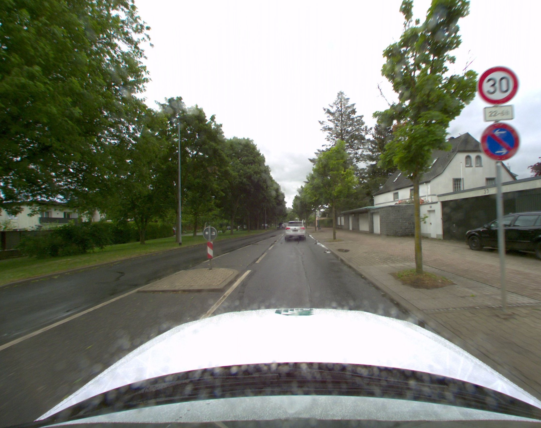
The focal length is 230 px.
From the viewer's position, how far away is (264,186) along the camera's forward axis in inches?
1144

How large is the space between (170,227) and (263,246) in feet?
112

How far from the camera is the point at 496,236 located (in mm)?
7722

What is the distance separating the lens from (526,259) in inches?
250

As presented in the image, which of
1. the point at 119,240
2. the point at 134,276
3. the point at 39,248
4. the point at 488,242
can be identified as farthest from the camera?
the point at 119,240

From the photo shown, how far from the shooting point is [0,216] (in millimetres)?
13745

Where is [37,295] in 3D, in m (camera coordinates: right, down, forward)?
(-5.00, 1.74, 5.53)

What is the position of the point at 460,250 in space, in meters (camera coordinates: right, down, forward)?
(7.62, 1.43, 8.65)

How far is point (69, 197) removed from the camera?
49.6 ft

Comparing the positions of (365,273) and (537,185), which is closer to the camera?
(365,273)

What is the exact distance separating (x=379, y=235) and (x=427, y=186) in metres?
11.7

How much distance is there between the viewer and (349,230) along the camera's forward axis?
1116 inches

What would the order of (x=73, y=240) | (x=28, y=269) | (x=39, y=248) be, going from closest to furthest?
(x=28, y=269) < (x=39, y=248) < (x=73, y=240)

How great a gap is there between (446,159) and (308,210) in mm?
33868

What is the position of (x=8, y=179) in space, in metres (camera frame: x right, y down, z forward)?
(-9.61, -1.25, 9.65)

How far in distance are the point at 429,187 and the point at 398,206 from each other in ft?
33.9

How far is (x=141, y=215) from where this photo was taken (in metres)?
26.1

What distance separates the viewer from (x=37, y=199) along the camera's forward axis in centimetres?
1538

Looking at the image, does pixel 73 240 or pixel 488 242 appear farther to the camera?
pixel 73 240

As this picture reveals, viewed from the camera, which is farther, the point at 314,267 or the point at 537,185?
the point at 537,185

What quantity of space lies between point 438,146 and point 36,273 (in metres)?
11.1

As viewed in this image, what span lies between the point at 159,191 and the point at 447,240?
22.2m

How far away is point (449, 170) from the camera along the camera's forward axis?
2392 cm
